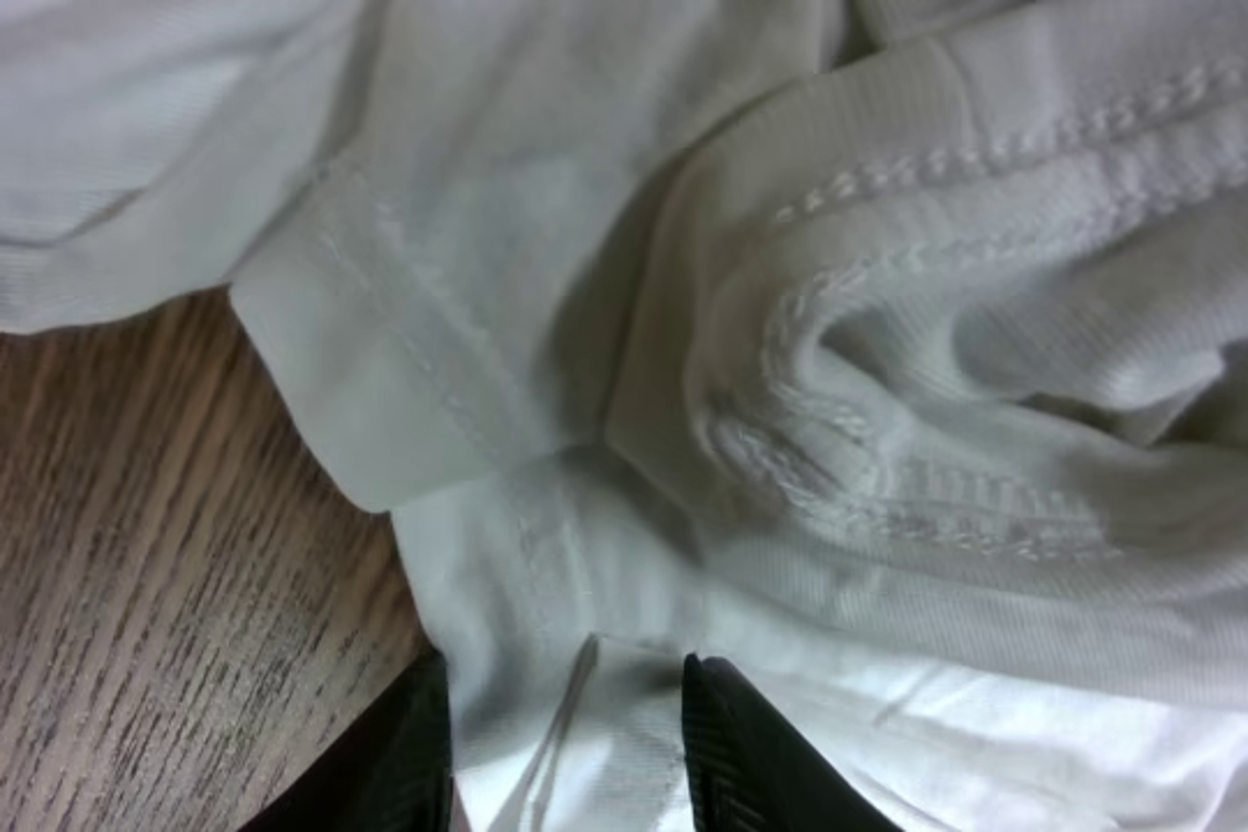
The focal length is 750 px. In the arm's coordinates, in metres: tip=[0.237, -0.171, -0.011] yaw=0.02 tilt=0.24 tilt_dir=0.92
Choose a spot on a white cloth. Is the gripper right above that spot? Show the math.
White cloth: pixel (932, 345)
Going straight down, the gripper lands at: (583, 689)
Gap right in the image ≈ 0.024 m
Gap up in the image ≈ 0.049 m
Image right, in the arm's axes = (cos(yaw), sin(yaw)) = (cos(0.02), sin(0.02)) = (1.000, 0.020)
Image up, in the arm's axes = (-sin(yaw), cos(yaw)) = (-0.020, 1.000)
Move = gap right * image right + gap up * image up = 0.024 * (1.000, 0.020) + 0.049 * (-0.020, 1.000) = (0.023, 0.049) m
Goal = tip + move = (0.237, -0.171) + (0.023, 0.049) = (0.260, -0.122) m
Distance to move = sqrt(0.023^2 + 0.049^2) = 0.054 m
Lined up (within 0.02 m)? 0.054 >= 0.02, so no
